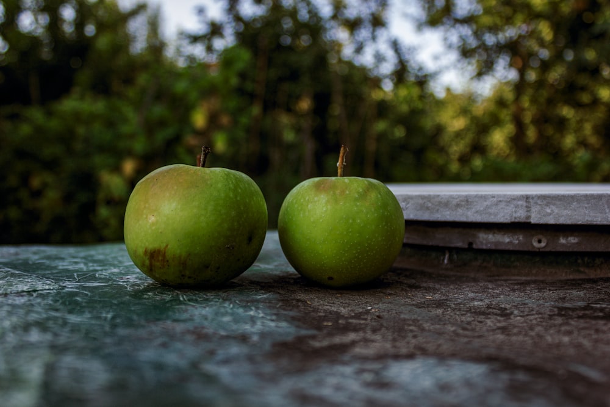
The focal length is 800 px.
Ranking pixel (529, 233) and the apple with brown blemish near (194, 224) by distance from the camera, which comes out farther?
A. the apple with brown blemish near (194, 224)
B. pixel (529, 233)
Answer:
B. pixel (529, 233)
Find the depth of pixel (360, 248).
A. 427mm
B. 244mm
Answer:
A. 427mm
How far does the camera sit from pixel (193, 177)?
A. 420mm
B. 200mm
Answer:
A. 420mm
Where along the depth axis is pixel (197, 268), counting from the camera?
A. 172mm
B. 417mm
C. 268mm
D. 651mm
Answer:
B. 417mm
